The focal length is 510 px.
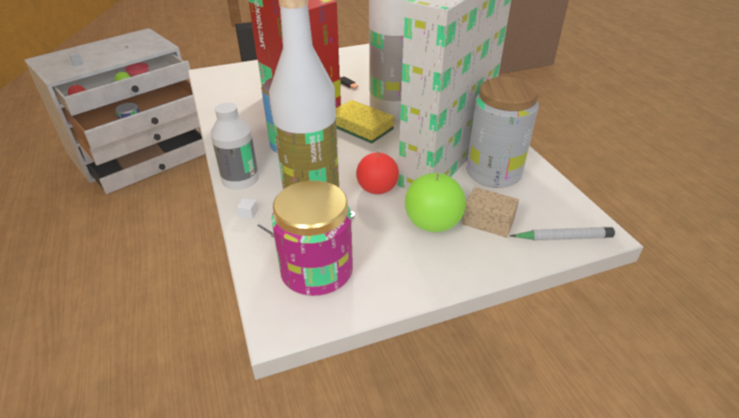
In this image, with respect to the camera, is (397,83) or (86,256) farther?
(86,256)

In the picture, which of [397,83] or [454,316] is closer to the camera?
[454,316]

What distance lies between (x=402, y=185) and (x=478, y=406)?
866 millimetres

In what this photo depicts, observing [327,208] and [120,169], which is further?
[120,169]

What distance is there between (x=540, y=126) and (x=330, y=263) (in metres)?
2.161

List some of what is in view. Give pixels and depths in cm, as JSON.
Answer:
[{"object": "bottle", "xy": [303, 104], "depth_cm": 56.8}, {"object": "jar", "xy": [313, 237], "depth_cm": 53.6}, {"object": "box", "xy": [490, 212], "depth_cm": 65.8}, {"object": "sponge", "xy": [363, 121], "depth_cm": 85.5}]

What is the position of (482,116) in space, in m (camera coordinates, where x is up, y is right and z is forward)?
(0.127, 0.154, 0.696)

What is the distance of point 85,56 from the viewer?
2052 millimetres

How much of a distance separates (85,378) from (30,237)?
29.14 inches

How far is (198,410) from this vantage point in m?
1.356

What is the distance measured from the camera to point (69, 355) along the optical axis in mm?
1489

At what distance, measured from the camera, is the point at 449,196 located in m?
0.635

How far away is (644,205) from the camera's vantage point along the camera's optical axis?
6.612ft

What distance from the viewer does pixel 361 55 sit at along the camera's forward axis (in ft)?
3.713

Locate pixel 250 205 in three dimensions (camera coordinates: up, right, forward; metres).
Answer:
(0.004, -0.162, 0.693)

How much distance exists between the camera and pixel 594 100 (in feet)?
8.816

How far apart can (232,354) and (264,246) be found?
948 millimetres

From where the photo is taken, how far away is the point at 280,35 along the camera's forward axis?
841mm
